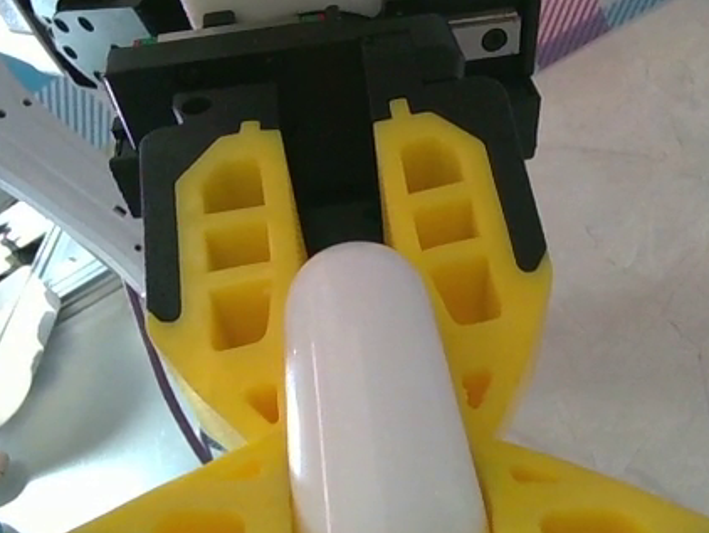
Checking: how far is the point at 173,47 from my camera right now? around 5.2 inches
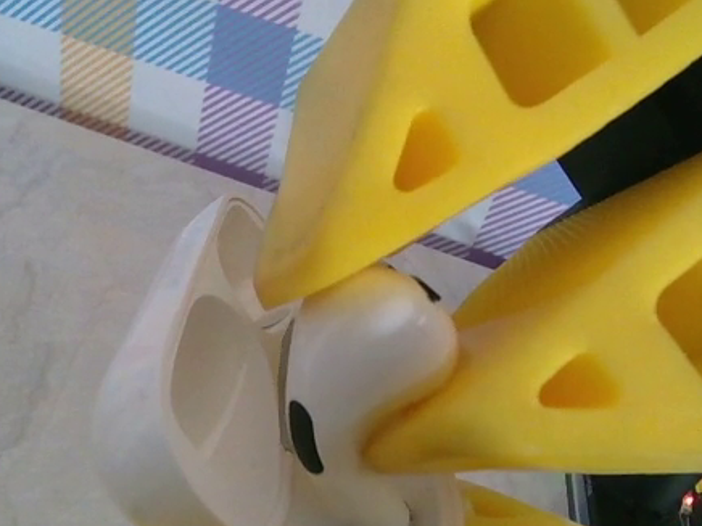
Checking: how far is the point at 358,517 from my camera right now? around 2.5 inches
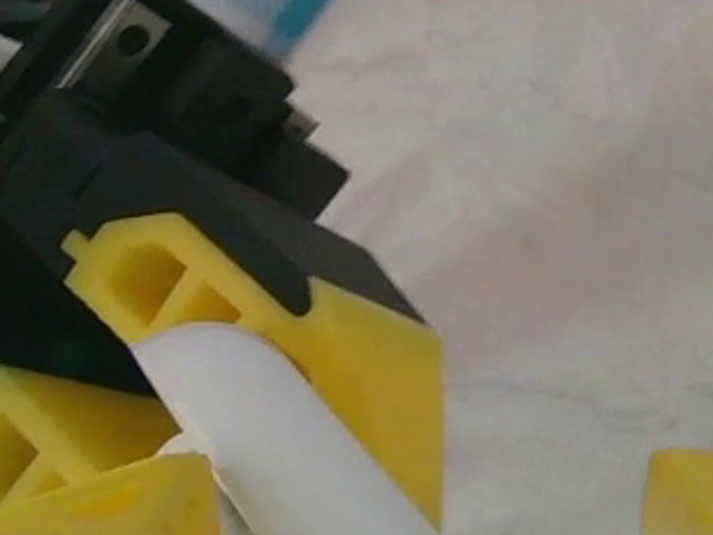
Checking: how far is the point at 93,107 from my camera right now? around 6.0 inches
